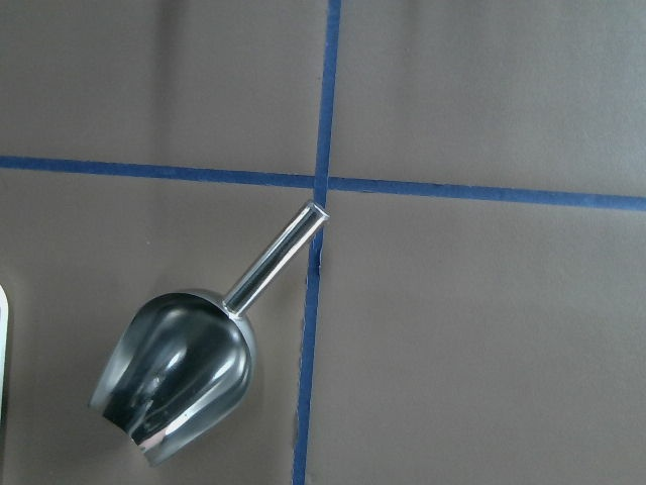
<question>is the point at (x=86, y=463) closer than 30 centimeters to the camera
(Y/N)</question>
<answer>N</answer>
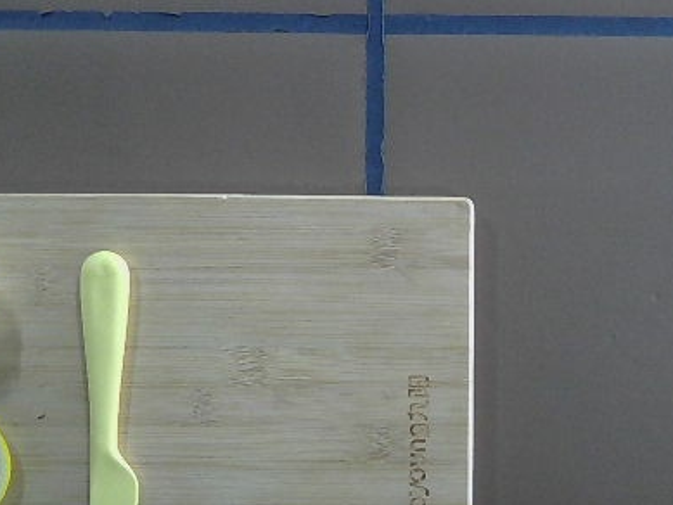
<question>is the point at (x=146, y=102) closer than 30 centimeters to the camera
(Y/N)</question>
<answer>N</answer>
